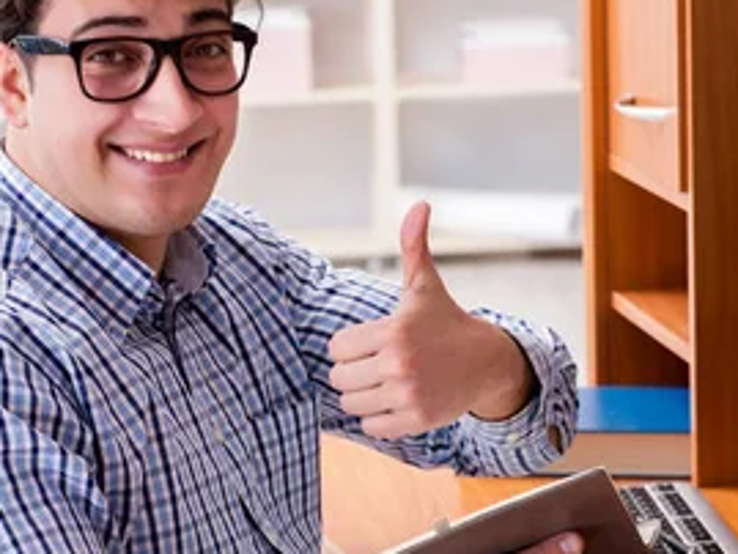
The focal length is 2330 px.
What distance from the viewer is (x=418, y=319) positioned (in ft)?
6.01

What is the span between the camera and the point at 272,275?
2.01m

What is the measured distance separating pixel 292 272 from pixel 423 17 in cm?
511

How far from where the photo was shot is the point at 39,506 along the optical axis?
1.50 meters

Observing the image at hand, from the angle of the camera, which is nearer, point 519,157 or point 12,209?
point 12,209

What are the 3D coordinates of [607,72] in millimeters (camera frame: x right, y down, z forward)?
(282, -241, 2773)

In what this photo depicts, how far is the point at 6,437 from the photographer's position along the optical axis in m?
1.51

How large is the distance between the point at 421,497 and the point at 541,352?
28 centimetres

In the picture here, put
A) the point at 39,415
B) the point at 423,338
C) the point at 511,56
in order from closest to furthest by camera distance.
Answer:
the point at 39,415 → the point at 423,338 → the point at 511,56

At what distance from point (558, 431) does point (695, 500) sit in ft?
0.46

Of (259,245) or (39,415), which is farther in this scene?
(259,245)

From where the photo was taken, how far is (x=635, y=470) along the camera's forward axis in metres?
2.38

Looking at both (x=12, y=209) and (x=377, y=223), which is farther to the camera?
(x=377, y=223)

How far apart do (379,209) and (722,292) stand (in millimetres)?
4645

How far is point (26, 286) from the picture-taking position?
1656mm

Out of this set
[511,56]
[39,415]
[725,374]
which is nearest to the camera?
[39,415]

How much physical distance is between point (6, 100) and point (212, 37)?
16 centimetres

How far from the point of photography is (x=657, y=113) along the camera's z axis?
2.43 meters

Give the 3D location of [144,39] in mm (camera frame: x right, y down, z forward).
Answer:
(-165, -174, 1716)

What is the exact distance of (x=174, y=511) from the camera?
169 centimetres

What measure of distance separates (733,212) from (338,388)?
2.01ft

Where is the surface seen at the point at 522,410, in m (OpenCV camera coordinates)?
(0.14, 0.12, 2.07)

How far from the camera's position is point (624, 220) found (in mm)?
2792
